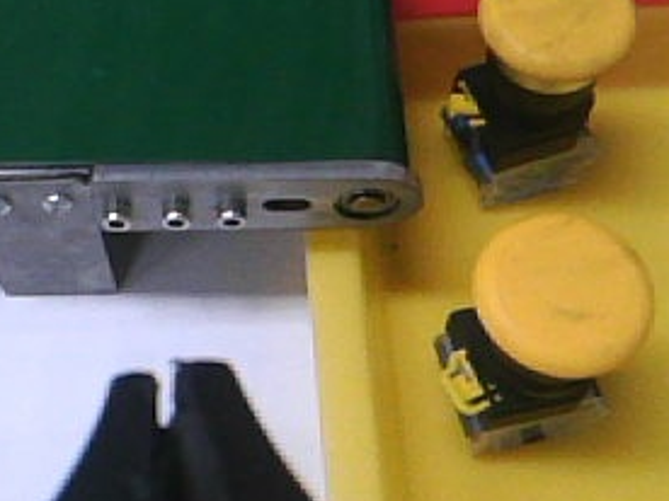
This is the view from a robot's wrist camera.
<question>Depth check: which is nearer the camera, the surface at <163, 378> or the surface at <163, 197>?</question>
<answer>the surface at <163, 197></answer>
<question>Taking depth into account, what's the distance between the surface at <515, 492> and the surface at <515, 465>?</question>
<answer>approx. 0.7 cm</answer>
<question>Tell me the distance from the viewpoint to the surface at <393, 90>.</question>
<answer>approx. 30.4 cm</answer>
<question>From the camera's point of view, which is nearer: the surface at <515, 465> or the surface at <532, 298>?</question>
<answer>the surface at <532, 298></answer>
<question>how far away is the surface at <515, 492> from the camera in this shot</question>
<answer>approx. 33.3 cm</answer>
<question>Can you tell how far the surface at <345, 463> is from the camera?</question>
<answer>approx. 30.2 cm</answer>
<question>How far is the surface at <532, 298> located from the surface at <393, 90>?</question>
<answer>approx. 6.6 cm</answer>
